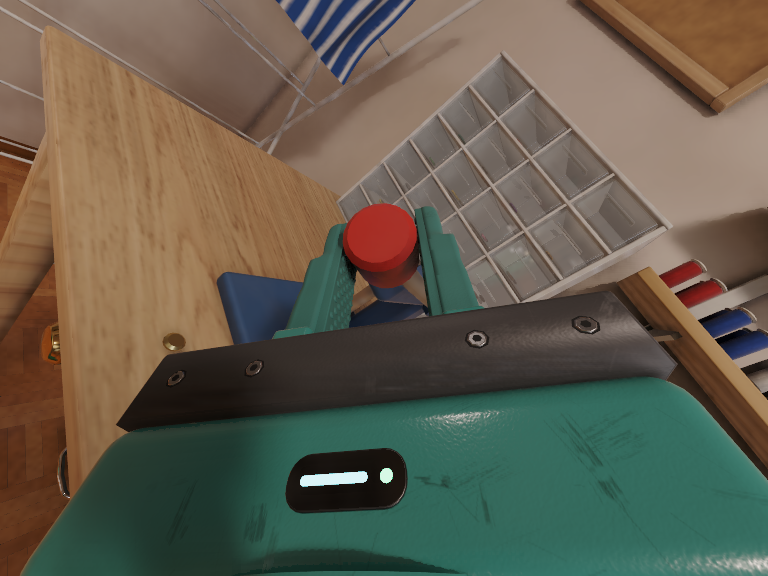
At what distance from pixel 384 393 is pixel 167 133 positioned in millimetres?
438

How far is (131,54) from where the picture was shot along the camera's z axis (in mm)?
832

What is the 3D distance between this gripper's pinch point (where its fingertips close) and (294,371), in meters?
0.101

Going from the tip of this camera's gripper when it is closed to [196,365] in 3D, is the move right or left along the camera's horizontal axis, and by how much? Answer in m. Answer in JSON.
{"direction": "left", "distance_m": 0.047}

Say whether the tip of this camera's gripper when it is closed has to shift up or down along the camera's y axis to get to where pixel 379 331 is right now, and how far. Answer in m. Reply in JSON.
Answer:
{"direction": "down", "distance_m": 0.039}

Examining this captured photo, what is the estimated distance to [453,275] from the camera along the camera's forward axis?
95mm

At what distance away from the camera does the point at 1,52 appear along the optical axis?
72.8 cm

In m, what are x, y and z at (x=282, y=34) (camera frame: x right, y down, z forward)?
(-0.333, -0.831, 0.944)

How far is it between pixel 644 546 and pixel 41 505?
1.027 m

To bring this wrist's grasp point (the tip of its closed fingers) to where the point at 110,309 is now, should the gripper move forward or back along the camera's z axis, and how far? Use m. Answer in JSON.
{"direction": "forward", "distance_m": 0.051}

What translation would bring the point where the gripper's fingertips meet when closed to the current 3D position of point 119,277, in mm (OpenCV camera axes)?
(-199, 21, 67)

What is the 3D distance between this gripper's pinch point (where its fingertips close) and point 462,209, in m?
0.409

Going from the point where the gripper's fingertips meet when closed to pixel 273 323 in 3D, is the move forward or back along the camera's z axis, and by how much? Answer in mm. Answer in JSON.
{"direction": "forward", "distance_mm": 135}

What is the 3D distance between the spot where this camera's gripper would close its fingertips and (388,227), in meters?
0.031

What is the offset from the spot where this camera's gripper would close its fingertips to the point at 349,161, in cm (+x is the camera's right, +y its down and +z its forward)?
(-10.7, -36.2, 74.0)

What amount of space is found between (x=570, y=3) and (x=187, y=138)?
82.5 centimetres

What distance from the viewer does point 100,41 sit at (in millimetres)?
785

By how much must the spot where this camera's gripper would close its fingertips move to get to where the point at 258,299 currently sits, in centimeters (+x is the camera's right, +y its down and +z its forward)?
(-12.6, 4.0, 13.7)

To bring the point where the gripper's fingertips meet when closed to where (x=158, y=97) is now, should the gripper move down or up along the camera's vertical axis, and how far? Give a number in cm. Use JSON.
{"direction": "up", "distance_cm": 21.4}

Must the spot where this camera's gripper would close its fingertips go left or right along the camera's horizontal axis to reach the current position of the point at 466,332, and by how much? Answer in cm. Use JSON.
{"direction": "right", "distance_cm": 1.7}
